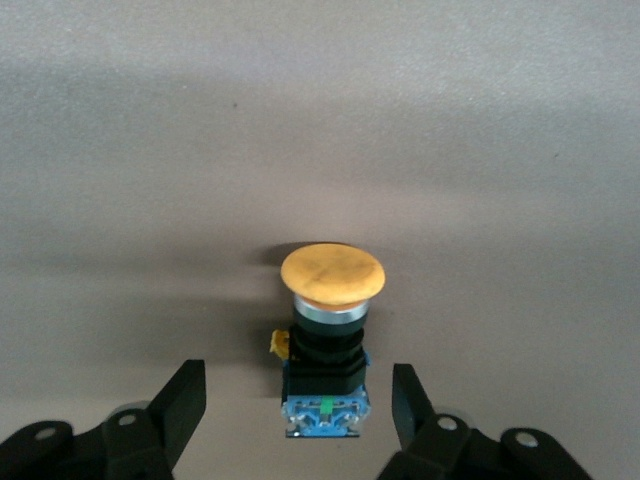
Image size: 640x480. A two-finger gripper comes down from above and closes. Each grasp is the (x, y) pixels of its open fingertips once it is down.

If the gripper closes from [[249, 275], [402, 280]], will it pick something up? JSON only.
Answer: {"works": true}

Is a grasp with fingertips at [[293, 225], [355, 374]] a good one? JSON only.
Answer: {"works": false, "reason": "finger_hits_object"}

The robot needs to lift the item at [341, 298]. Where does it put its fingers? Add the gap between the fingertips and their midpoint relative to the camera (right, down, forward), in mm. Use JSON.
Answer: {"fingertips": [[245, 330], [394, 327]], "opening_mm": 64, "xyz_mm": [-1, 36, 167]}

